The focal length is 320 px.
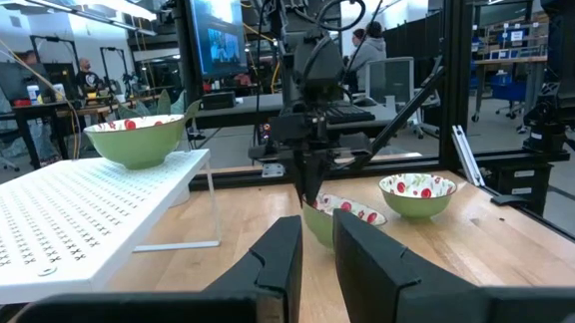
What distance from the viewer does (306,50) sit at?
410 mm

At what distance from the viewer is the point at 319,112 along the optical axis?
0.42 m

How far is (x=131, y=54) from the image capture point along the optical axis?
4.47 metres

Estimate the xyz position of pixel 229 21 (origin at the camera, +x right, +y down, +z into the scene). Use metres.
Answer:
(-0.224, -0.537, 1.234)

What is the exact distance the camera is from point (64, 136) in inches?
140.86

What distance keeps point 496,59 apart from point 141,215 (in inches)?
189.37

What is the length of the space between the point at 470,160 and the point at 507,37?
4590mm

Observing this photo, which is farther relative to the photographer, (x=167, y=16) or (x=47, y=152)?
(x=47, y=152)

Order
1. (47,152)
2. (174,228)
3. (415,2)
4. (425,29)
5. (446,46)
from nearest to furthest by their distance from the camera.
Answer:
1. (174,228)
2. (446,46)
3. (425,29)
4. (47,152)
5. (415,2)

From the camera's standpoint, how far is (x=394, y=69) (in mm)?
2476

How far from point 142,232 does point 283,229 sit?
7.31 inches

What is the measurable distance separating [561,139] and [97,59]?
16.382 feet

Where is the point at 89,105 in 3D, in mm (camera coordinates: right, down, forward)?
(-2285, -650, 3663)

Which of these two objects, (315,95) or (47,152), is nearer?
(315,95)

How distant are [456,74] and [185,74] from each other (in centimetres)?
78.2

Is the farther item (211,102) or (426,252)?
(211,102)

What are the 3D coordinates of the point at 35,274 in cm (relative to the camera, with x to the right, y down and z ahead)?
(-14.4, 6.5, 18.0)

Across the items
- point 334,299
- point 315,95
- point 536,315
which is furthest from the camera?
point 315,95

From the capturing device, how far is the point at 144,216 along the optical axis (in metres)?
0.25

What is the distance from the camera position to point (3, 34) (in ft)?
12.05

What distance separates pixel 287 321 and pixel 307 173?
396 mm

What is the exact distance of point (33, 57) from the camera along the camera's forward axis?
12.305 feet

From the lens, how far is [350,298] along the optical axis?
0.277 feet
